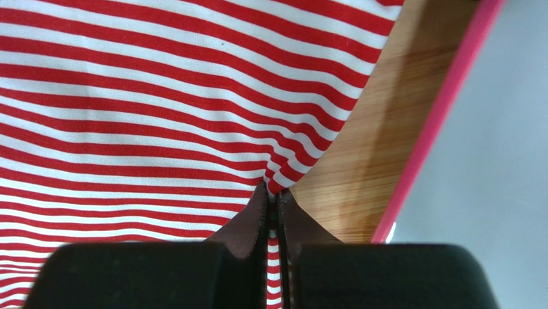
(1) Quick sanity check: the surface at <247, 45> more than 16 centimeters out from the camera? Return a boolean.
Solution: False
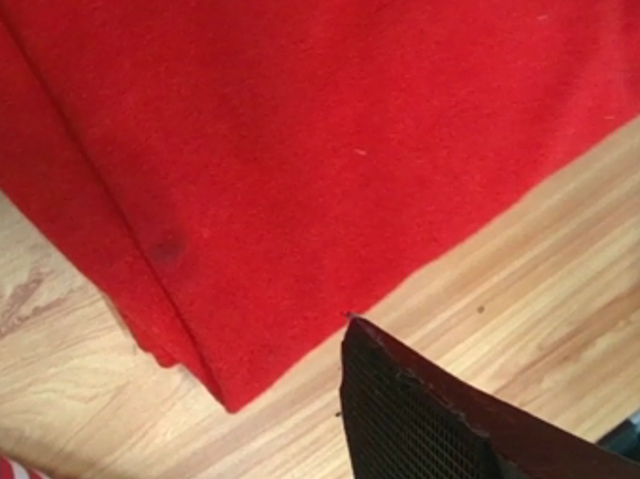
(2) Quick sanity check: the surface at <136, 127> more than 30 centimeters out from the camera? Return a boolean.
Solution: False
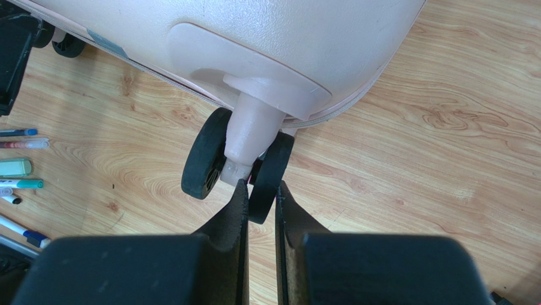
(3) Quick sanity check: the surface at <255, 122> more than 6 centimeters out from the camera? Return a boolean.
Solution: True
